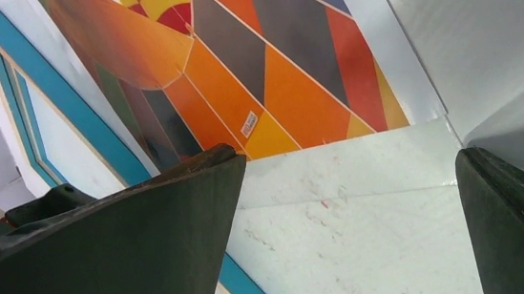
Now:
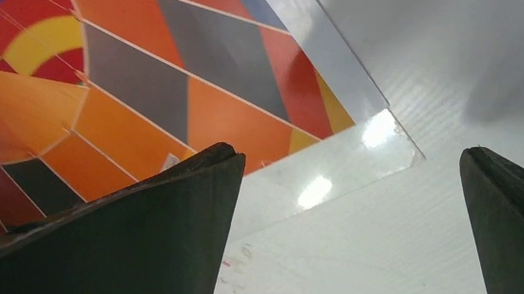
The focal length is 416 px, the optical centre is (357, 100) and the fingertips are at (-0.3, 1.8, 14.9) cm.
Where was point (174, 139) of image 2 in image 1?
[254, 100]
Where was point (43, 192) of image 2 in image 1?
[166, 118]
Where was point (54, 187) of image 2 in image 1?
[173, 116]
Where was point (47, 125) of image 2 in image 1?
[167, 65]
